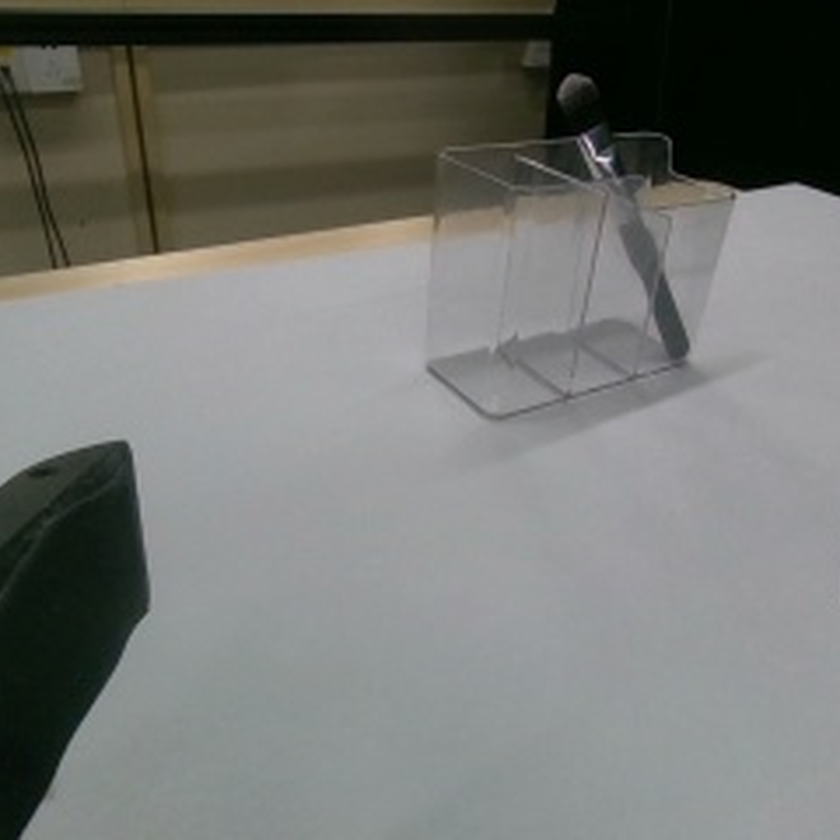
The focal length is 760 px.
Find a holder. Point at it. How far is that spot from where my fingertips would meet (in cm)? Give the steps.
Where the fingertips would meet: at (486, 471), depth ≈ 11.4 cm
Holder: at (572, 253), depth ≈ 29.9 cm
Forward = object depth − fingertip depth = 29.9 − 11.4 = 18.5 cm
Right of the fingertips ≈ 5.0 cm
Down from the fingertips ≈ -7.3 cm
Distance = √(forward² + right² + down²) = √(18.5² + 5.0² + (-7.3)²) = 20.5 cm
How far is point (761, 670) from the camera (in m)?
0.22
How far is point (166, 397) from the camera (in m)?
0.33
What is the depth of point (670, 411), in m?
0.34
